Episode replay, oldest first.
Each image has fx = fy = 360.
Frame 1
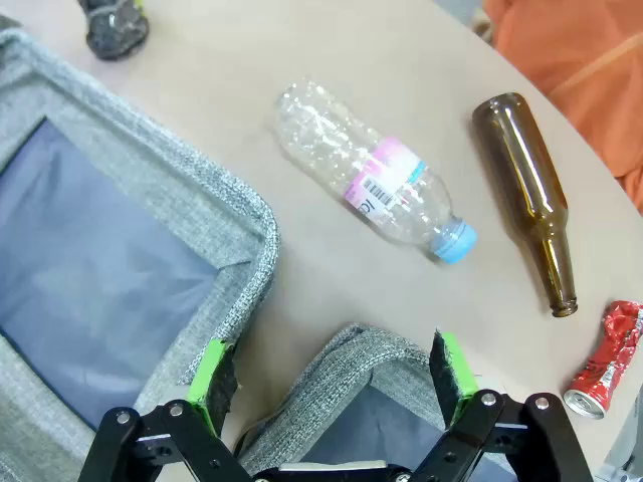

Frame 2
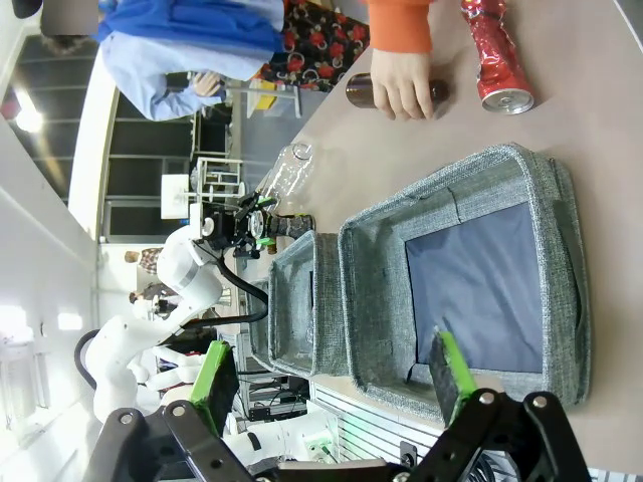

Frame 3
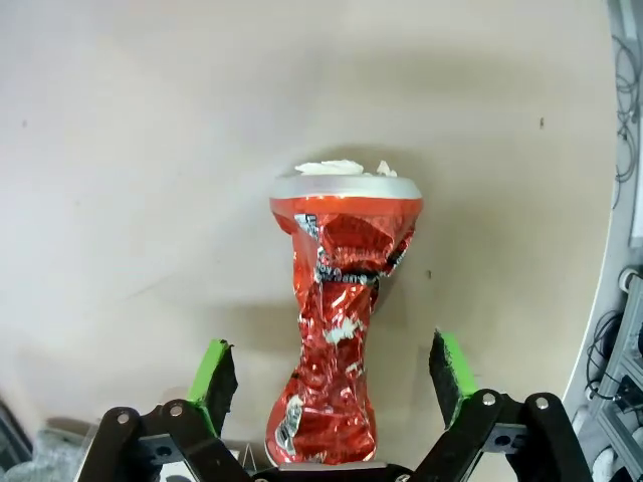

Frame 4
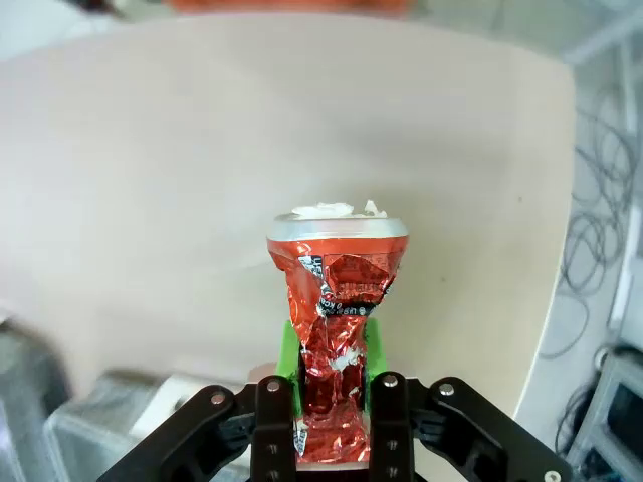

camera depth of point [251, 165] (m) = 0.254
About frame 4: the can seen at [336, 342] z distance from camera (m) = 0.119
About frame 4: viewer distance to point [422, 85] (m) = 0.233
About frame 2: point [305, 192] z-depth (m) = 0.830
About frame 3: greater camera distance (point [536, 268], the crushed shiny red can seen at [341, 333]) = point [536, 268]
